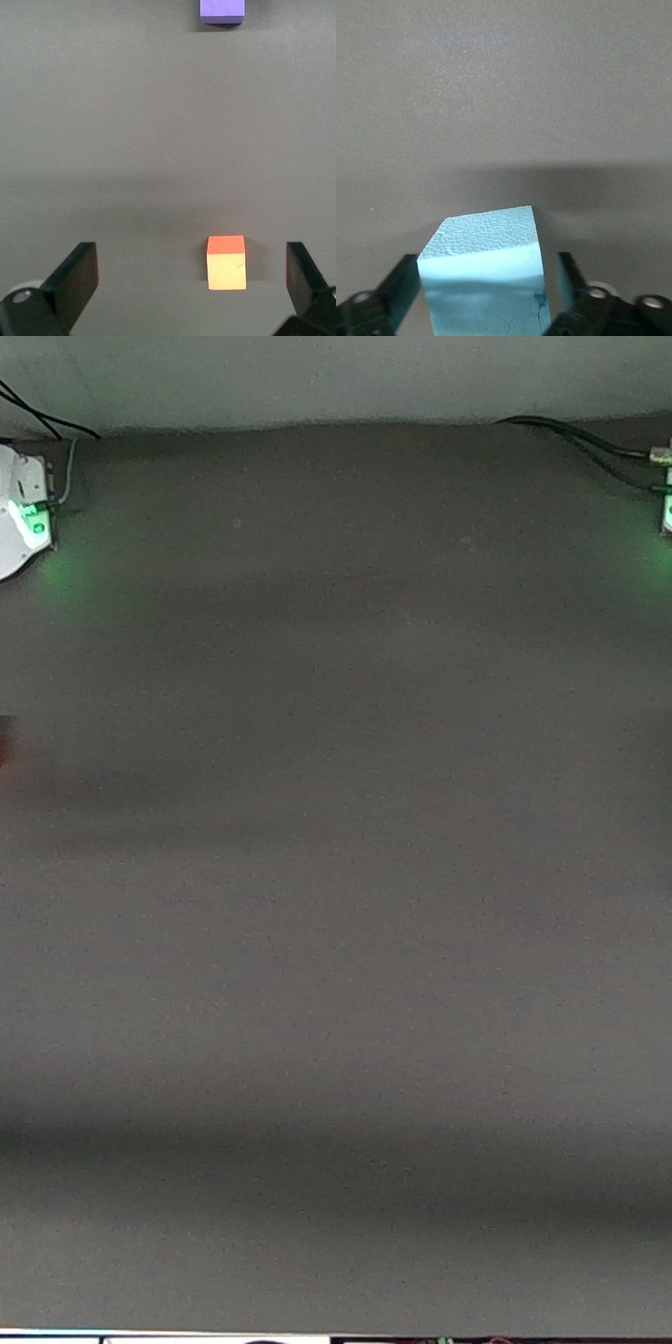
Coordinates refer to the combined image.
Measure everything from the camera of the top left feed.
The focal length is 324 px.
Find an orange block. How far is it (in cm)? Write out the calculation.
Pixel: (226, 263)
Opposite edges: (226, 236), (226, 289)
Span in pixels = 289 - 236 = 53 px
Actual span ≈ 8.3 cm
Depth = focal length · actual span / span in pixels = 324 · 8.3 / 53 = 50.7 cm
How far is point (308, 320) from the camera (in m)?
0.091
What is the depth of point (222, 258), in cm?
49.7
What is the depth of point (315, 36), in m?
0.494
